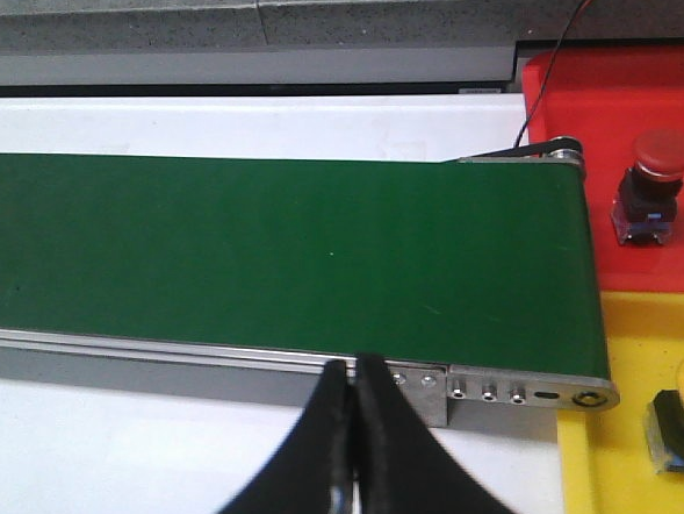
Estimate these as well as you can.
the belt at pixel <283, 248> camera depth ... 0.35 m.
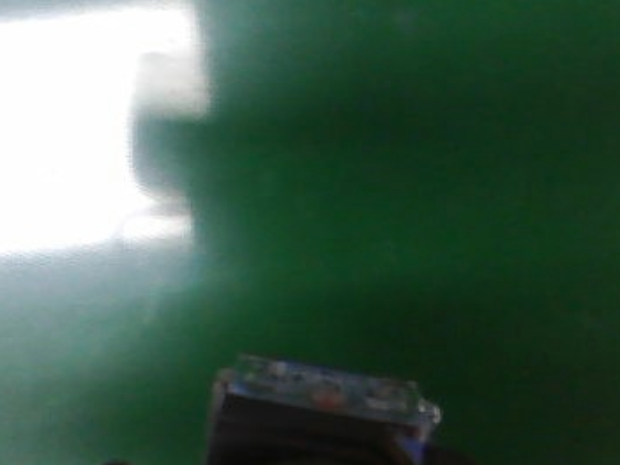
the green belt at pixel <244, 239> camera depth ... 0.22 m.
